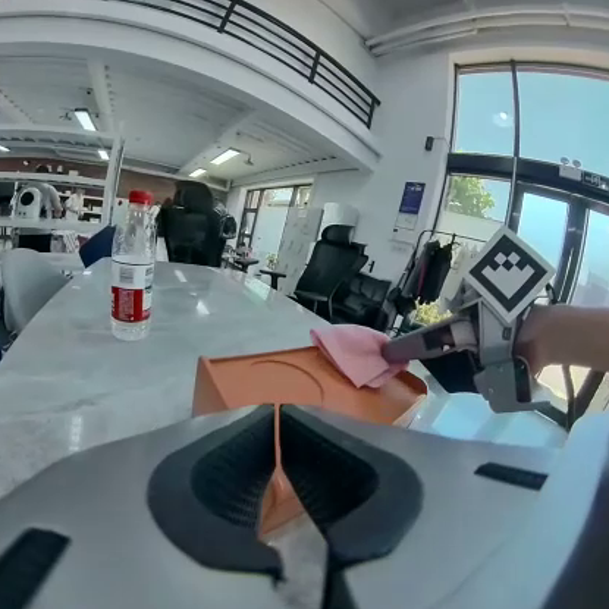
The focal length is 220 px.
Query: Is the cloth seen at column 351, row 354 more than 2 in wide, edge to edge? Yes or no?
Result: Yes.
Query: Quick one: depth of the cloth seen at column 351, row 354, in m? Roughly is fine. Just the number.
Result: 0.26
